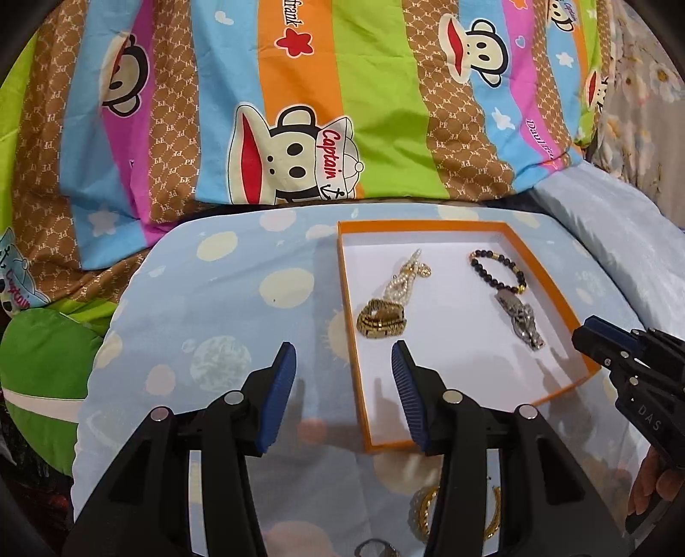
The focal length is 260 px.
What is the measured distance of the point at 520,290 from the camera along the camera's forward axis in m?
0.23

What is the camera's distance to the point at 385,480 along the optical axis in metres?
0.12

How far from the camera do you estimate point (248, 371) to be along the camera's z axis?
0.18 meters

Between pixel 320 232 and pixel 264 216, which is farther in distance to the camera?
pixel 264 216

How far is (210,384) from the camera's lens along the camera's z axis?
166 mm

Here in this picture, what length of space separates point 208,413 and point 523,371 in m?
0.22

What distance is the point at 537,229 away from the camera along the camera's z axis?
12.74 inches

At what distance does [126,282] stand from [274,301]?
35.7 cm

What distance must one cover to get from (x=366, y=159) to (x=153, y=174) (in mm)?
375

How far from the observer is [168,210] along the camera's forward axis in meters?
0.36

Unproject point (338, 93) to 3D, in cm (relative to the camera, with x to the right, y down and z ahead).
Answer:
(-0.7, -29.8, 35.1)

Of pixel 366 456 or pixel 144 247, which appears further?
pixel 144 247

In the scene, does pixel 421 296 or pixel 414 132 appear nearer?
pixel 421 296

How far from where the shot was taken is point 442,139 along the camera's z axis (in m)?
0.40

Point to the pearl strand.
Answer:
[404,278]

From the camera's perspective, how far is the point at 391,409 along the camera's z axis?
0.16m

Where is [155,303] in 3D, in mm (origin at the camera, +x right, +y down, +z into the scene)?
(-188, 26, 216)

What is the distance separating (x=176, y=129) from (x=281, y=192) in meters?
0.24
